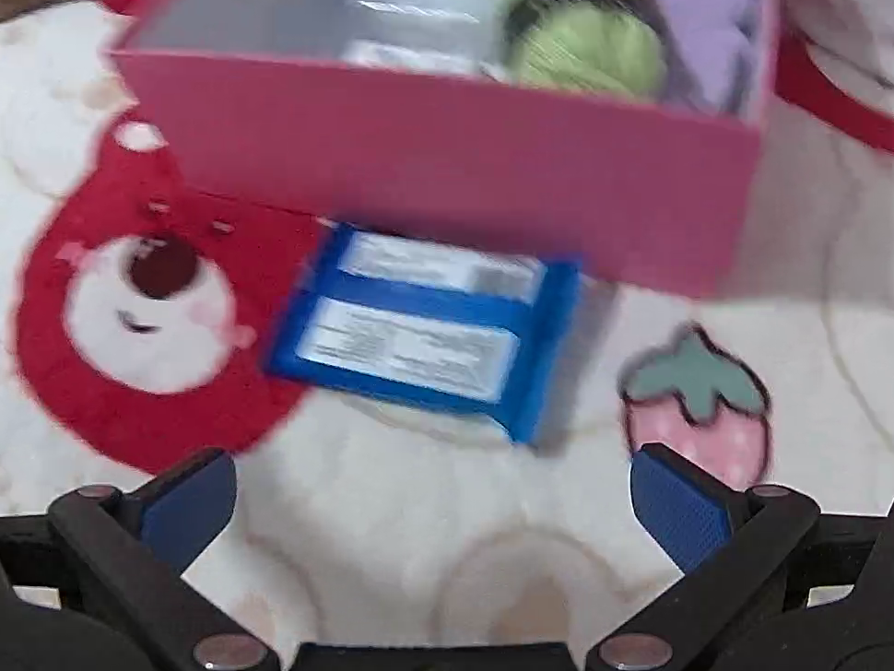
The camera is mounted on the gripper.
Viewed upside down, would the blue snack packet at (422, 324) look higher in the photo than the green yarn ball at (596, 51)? Yes.
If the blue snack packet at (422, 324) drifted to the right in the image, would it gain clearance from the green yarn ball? No.
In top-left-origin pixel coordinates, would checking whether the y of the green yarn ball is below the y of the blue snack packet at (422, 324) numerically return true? Yes.
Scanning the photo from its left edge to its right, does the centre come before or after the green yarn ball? Before.
